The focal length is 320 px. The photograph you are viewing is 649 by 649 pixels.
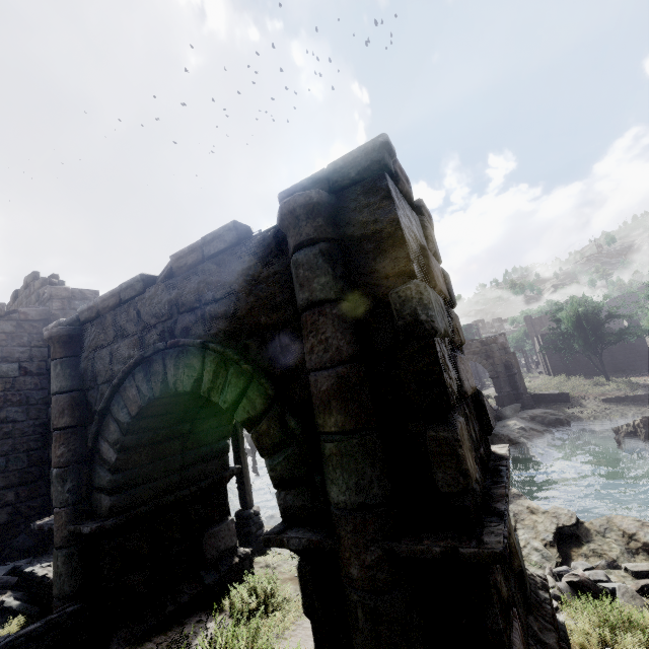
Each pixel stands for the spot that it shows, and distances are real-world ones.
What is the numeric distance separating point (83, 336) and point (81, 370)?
0.64 metres

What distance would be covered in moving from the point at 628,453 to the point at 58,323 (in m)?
26.4

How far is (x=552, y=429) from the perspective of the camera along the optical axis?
22.5m

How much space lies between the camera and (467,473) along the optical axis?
8.98ft

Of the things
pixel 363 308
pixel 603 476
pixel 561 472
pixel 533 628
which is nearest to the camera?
pixel 363 308

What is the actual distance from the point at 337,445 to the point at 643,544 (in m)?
9.96

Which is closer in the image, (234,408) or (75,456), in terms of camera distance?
(234,408)

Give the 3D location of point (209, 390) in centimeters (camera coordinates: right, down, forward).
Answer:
(-153, 88, 430)

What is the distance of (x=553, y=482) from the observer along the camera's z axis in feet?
54.5

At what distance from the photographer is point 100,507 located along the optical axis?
536 centimetres

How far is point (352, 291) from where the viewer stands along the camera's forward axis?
337 centimetres

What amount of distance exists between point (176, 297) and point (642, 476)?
73.7 ft

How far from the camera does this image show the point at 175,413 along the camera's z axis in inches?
229

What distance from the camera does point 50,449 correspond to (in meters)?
9.12

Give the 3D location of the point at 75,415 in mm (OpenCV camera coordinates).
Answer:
(-4447, 1621, 5797)

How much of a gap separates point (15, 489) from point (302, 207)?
10944mm

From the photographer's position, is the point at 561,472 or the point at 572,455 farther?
the point at 572,455

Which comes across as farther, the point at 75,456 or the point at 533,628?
the point at 75,456

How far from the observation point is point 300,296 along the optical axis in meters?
3.38

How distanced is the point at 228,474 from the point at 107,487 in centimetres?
247

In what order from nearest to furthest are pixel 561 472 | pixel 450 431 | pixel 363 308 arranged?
pixel 450 431, pixel 363 308, pixel 561 472

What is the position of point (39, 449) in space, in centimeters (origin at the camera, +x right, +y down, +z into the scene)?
(-798, 350, 907)

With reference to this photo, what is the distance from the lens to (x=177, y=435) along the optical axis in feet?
20.3
